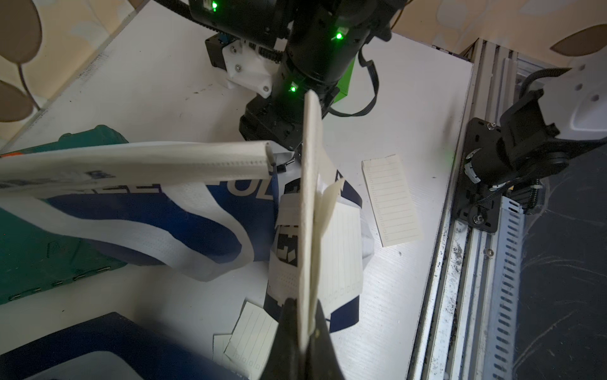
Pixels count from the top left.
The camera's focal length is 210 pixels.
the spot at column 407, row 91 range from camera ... 16.7in
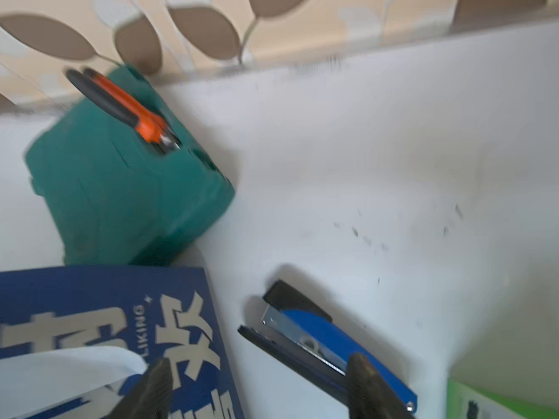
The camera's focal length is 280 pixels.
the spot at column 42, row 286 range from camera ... 6.4in
